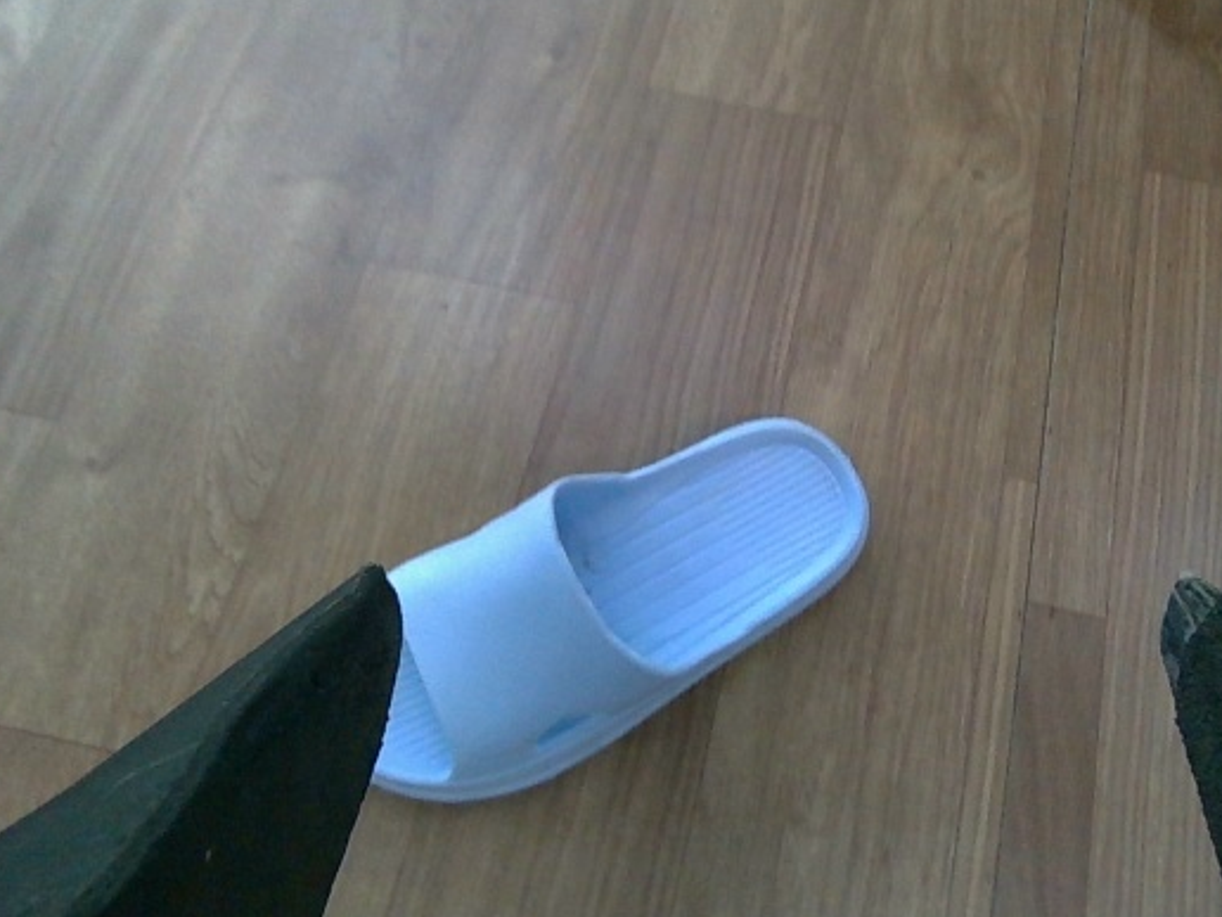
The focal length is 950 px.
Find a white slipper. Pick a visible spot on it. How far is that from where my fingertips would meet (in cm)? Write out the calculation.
Where the fingertips would meet: pixel (769, 596), depth ≈ 10.2 cm
White slipper: pixel (560, 624), depth ≈ 35.2 cm
Forward = object depth - fingertip depth = 35.2 - 10.2 = 25.0 cm
Right of the fingertips ≈ -5.6 cm
Down from the fingertips ≈ 6.3 cm
Straight-line distance = sqrt(forward^2 + right^2 + down^2) = sqrt(25.0^2 + (-5.6)^2 + 6.3^2) = 26.4 cm
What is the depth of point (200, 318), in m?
0.463
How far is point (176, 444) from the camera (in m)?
0.438
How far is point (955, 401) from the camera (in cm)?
46.0
